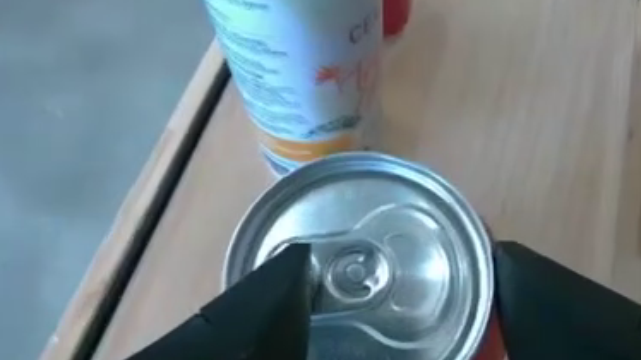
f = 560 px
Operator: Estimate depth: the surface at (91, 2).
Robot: 1.632 m or so.
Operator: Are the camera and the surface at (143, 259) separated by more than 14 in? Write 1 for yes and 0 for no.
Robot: 0
